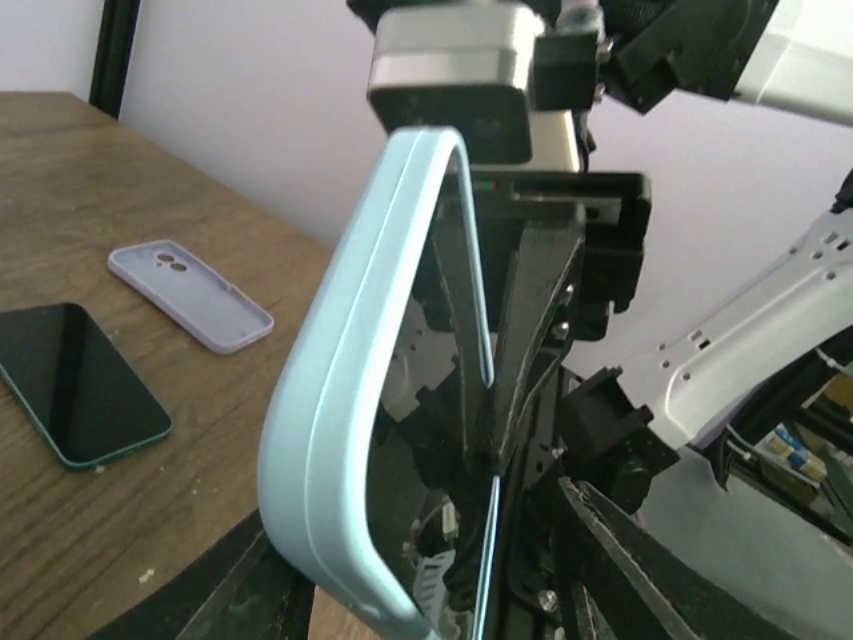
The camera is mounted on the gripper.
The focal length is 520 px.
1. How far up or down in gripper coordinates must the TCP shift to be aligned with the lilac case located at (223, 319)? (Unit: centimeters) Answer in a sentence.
In the gripper frame, the vertical correction needed to align with the lilac case located at (223, 319) is 12.9 cm down.
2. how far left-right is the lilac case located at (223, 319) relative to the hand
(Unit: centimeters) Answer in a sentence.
Laterally, the lilac case lies away from the gripper tips by 19.6 cm left.
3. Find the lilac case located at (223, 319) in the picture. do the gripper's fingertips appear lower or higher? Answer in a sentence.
In the picture, the gripper's fingertips appear lower than the lilac case located at (223, 319).
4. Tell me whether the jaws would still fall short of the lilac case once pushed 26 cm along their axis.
yes
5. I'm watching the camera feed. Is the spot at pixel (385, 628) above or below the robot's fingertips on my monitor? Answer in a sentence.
In the photo, the spot at pixel (385, 628) is below the robot's fingertips.
